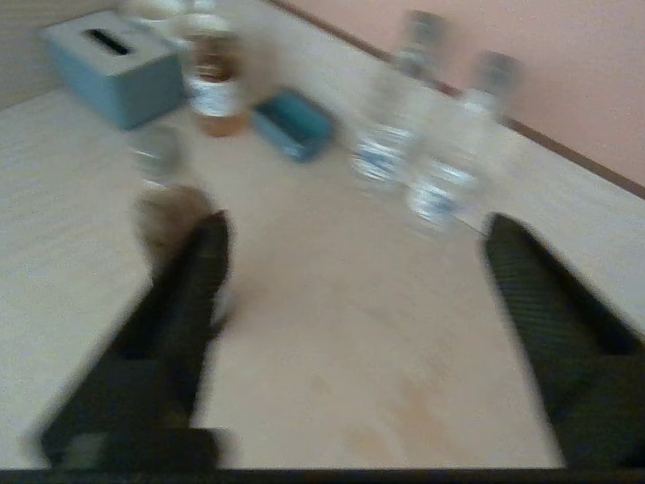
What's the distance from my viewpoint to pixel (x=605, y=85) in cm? 38 centimeters
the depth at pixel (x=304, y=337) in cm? 44 centimeters
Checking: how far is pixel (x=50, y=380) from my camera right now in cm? 39 centimeters
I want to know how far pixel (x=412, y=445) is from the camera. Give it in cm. 39 centimeters
